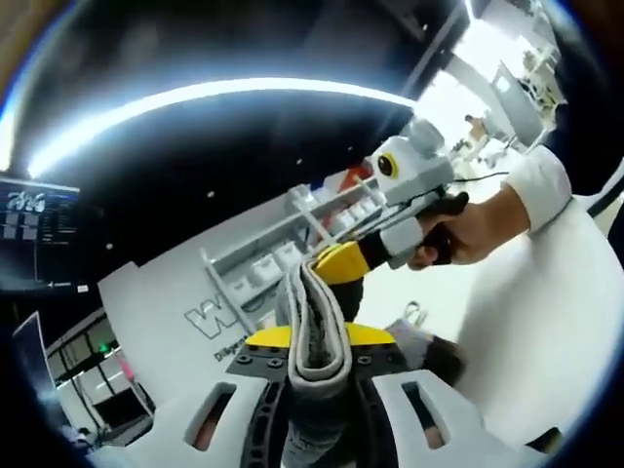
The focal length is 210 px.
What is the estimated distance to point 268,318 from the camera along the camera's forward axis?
2217 mm

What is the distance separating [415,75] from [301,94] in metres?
3.736

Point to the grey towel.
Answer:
[317,322]

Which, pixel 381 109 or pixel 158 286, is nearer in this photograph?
pixel 158 286

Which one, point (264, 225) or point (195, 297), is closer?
point (195, 297)

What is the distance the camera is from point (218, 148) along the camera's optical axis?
212.8cm

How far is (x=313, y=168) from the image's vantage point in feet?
13.073

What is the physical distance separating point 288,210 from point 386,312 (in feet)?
10.551

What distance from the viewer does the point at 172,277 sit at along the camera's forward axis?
231.0 cm

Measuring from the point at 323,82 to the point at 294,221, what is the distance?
6.522 feet

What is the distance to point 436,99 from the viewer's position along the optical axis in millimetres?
4162

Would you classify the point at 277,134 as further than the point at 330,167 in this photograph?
No

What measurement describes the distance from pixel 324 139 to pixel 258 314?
3093 mm

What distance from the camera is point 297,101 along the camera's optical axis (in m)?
2.427

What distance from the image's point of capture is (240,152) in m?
2.424

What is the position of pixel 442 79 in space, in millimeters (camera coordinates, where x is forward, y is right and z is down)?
(3636, 3436, -4181)

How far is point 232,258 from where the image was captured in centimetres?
243.7

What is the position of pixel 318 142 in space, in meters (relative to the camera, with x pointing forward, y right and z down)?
(3.476, 0.047, -1.625)
